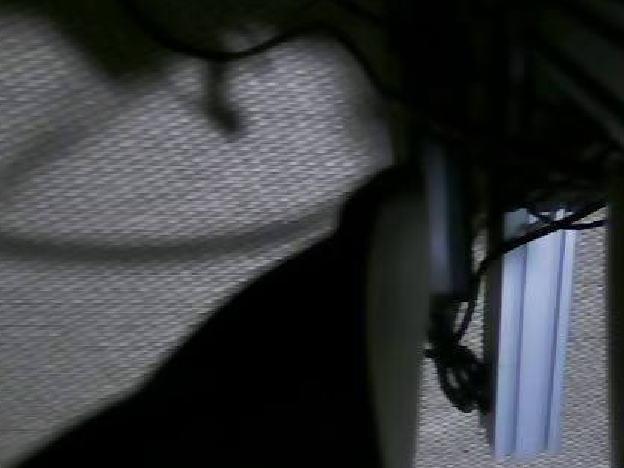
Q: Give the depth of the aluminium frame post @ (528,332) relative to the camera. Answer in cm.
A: Maybe 63.2 cm.
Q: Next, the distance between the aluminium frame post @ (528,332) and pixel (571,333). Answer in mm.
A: 76 mm or so.
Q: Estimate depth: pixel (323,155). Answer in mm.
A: Somewhere near 652 mm.
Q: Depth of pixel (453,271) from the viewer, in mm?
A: That's 647 mm.
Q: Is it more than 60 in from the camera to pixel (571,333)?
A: Nope
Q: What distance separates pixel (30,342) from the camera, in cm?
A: That's 73.3 cm.
